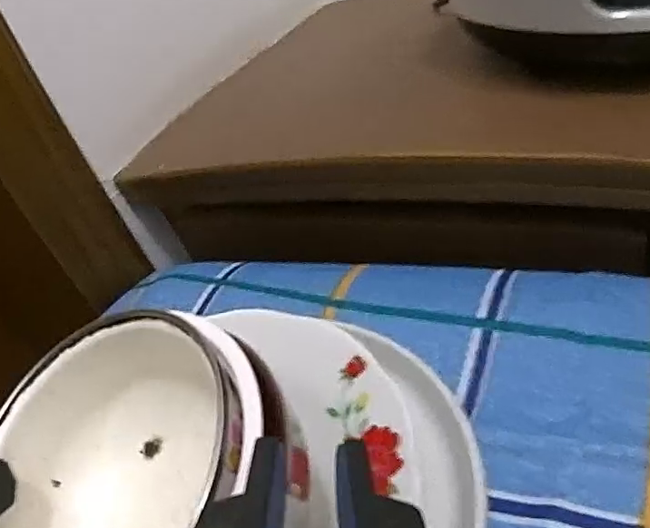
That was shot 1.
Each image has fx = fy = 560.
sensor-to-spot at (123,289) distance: 16.2 inches
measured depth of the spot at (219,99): 18.3 inches
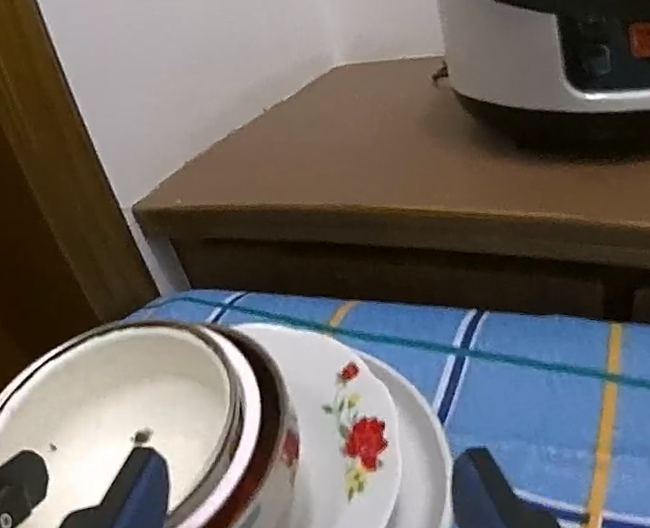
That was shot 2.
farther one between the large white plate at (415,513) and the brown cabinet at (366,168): the brown cabinet
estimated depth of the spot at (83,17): 15.0 inches
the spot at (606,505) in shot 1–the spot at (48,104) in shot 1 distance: 15.4 inches
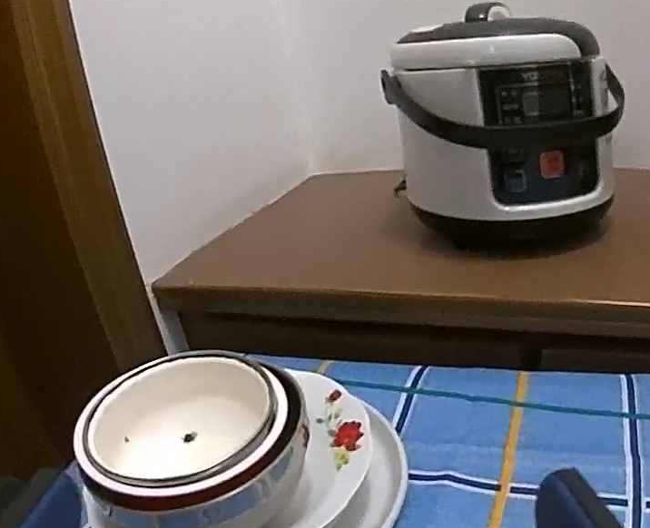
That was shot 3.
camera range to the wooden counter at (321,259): 21.4 inches
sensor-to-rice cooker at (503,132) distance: 16.8 inches
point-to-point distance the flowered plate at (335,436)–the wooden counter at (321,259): 9.6 inches
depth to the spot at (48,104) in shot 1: 13.5 inches
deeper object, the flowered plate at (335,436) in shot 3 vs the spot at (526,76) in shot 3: the spot at (526,76) in shot 3
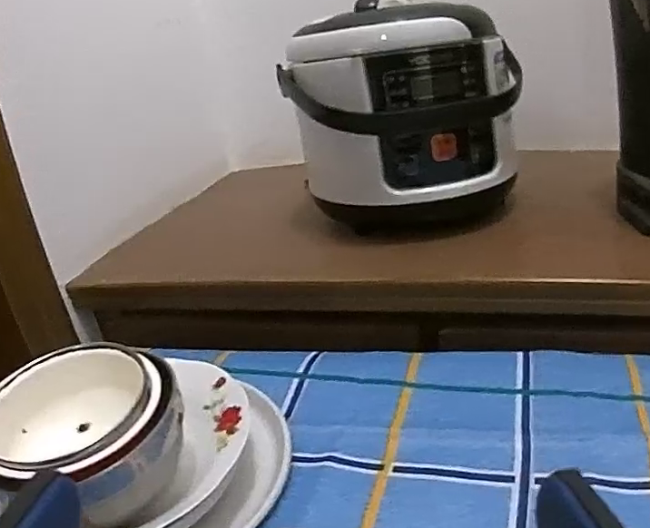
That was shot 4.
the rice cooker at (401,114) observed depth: 17.3 inches
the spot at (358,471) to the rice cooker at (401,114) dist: 11.0 inches
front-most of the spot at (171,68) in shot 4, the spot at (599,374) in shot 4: the spot at (599,374) in shot 4
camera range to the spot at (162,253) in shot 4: 23.0 inches
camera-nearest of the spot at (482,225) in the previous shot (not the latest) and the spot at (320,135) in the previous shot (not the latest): the spot at (482,225) in the previous shot (not the latest)
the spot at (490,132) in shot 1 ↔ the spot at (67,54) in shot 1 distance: 11.7 inches
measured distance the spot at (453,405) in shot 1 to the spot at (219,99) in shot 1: 14.0 inches
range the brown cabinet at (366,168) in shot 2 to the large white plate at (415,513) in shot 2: 10.2 inches
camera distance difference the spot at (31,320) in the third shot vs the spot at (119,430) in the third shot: 10.4 inches
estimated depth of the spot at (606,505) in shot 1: 6.2 inches
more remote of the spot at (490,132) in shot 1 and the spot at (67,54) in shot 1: the spot at (67,54) in shot 1
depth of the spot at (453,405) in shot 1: 8.0 inches
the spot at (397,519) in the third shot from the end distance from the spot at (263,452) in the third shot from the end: 3.2 inches
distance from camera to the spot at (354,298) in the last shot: 17.6 inches
